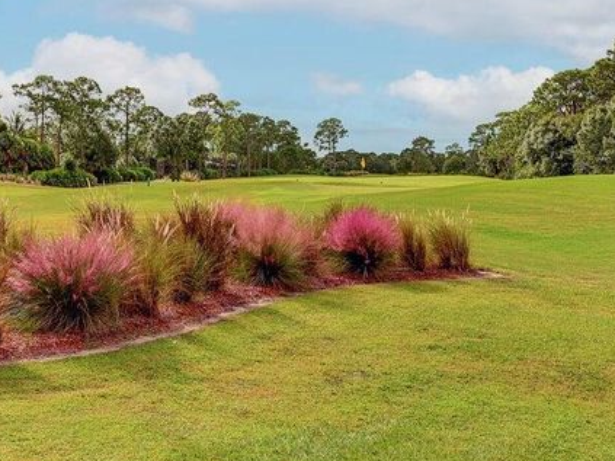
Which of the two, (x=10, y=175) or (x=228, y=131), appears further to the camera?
(x=228, y=131)

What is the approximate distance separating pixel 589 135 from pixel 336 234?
39.5 m

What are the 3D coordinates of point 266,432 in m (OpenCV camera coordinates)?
(-0.31, 1.41, 6.78)

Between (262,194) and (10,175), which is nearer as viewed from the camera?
(262,194)

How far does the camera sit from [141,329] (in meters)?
9.81

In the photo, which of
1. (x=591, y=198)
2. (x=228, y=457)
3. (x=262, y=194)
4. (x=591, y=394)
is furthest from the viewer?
(x=262, y=194)

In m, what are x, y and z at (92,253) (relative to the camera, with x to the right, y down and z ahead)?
(-2.28, 0.25, 9.64)

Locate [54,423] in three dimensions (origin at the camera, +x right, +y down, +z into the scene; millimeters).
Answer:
(-1821, 1378, 6647)

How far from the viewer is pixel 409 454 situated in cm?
655

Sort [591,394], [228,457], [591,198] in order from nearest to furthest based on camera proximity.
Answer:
[228,457] < [591,394] < [591,198]

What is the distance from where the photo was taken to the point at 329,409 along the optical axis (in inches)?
294

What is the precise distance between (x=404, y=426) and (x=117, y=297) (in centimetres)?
368

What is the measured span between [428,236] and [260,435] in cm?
833

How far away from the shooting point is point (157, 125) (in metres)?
71.6

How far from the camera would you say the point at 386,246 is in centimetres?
1385

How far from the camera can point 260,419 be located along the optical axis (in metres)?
7.14

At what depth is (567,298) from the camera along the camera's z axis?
1291cm

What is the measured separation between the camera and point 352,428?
703 centimetres

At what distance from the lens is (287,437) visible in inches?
264

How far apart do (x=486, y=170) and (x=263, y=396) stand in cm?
7196

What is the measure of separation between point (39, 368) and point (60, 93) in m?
60.3

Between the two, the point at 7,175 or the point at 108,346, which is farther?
the point at 7,175

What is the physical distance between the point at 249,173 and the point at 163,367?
70.9 metres
